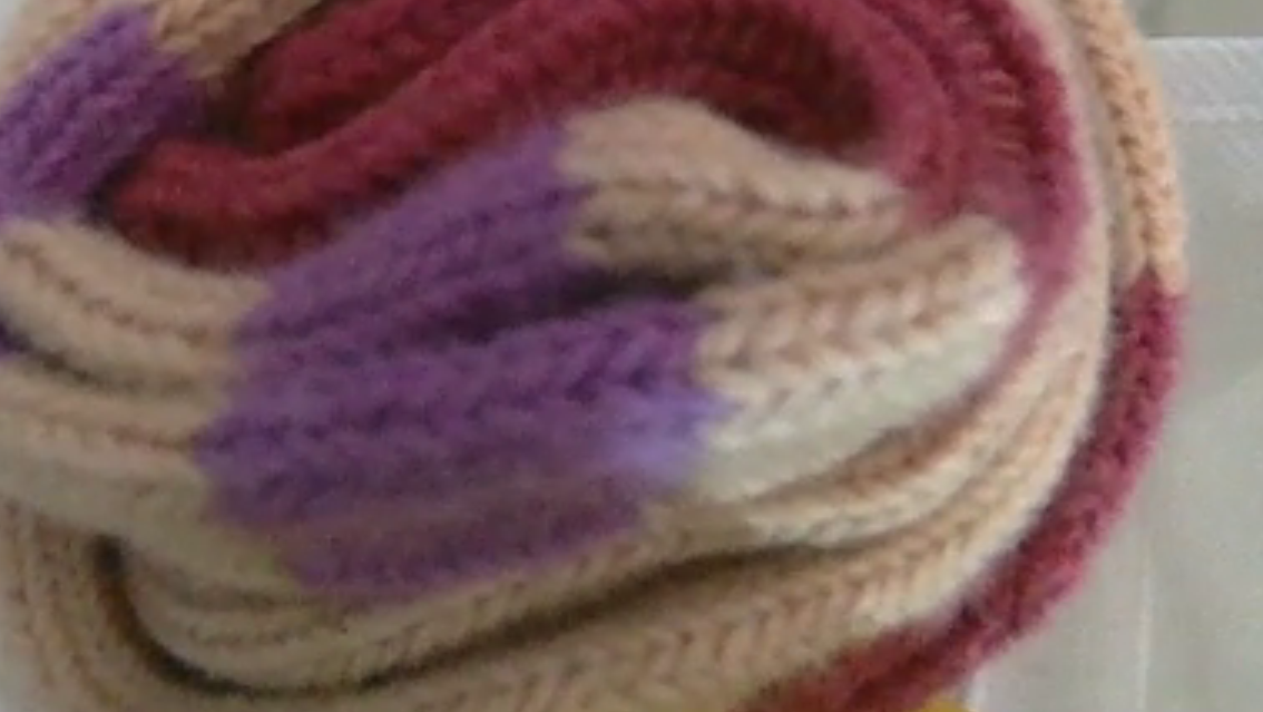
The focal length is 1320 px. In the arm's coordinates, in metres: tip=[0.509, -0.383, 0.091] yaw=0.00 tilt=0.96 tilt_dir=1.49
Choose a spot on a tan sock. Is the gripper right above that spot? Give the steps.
Tan sock: at (556, 275)
Spot straight below the gripper: (544, 661)
Offset right in the picture ≈ -0.005 m
Offset up in the picture ≈ 0.006 m
Picture right, in the arm's axes = (cos(yaw), sin(yaw)) = (cos(0.00), sin(0.00)) = (1.000, 0.000)
Picture up, in the arm's axes = (-sin(yaw), cos(yaw)) = (0.000, 1.000)
Move = offset right × picture right + offset up × picture up = -0.005 × (1.000, 0.000) + 0.006 × (0.000, 1.000) = (-0.005, 0.006) m
New position = tip + move = (0.509, -0.383) + (-0.005, 0.006) = (0.504, -0.377) m
Length of the move = √((-0.005)² + 0.006²) = 0.008 m
Lined up (within 0.02 m)? 0.008 < 0.02, so yes
